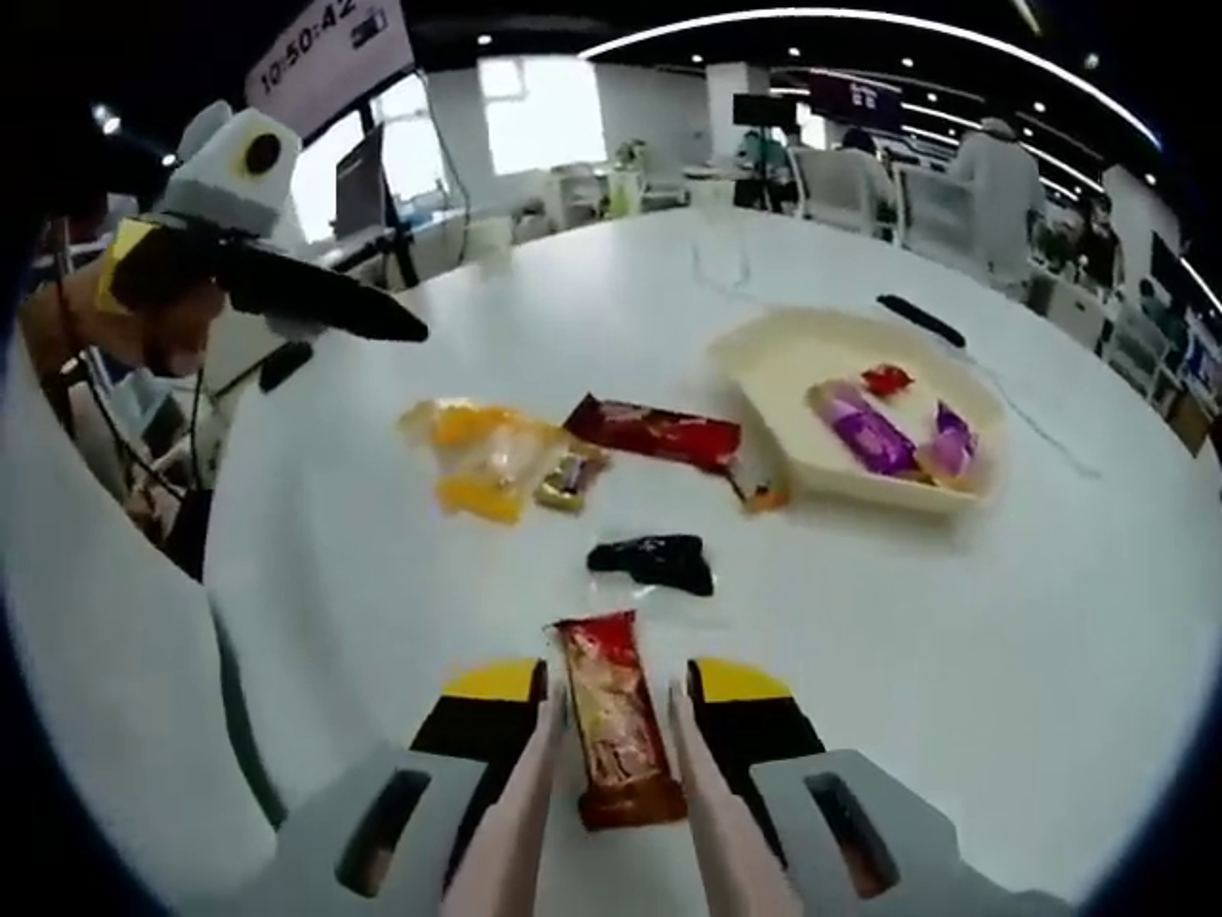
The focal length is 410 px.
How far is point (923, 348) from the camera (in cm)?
24.3
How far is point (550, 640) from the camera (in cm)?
15.1
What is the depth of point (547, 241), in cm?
67.8
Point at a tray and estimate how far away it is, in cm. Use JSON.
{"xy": [787, 352], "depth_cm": 27.6}
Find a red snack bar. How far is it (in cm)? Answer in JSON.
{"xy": [697, 440], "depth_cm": 21.2}
